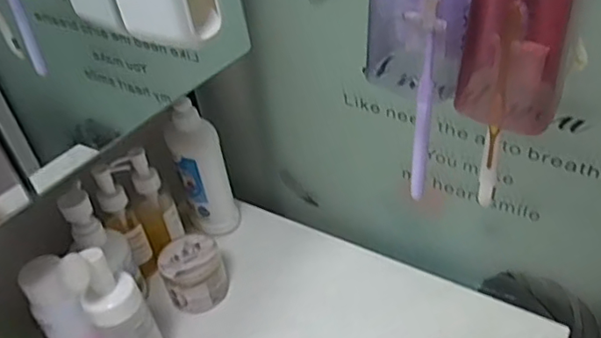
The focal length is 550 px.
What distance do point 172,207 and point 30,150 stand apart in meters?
0.545

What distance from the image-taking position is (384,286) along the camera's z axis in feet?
2.200

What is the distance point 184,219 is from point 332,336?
0.257 m

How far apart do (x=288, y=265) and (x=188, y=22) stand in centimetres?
37.8

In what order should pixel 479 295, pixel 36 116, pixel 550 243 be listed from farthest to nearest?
pixel 36 116 → pixel 479 295 → pixel 550 243

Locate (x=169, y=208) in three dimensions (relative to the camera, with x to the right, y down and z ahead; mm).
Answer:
(-152, 46, 720)

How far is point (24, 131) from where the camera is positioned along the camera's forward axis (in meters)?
1.103

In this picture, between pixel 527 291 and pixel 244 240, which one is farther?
pixel 244 240

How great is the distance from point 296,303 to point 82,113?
506 millimetres

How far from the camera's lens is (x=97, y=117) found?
0.949 metres

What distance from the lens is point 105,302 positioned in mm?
559

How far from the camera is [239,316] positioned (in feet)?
2.236

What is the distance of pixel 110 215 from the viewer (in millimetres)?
682

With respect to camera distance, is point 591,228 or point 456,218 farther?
point 456,218

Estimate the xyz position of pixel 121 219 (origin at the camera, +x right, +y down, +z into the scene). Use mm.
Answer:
(-197, 55, 690)

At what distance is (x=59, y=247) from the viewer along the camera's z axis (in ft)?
2.103

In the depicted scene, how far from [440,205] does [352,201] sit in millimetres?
120

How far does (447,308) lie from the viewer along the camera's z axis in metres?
0.624

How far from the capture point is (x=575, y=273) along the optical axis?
576 millimetres

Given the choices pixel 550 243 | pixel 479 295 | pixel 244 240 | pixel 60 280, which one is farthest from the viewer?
pixel 244 240

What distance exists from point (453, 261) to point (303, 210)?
0.218m

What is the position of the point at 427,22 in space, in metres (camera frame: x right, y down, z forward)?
(0.088, -0.101, 0.367)

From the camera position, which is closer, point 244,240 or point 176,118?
point 176,118
